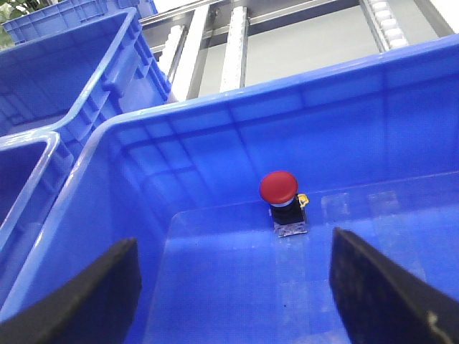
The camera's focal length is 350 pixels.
* **the red button at x=280, y=185 left or right of hand:** right
* **the crate at x=363, y=129 depth:** 34.9 centimetres
* **fingertips to the red button at x=280, y=185 along approach axis:** 22.1 centimetres
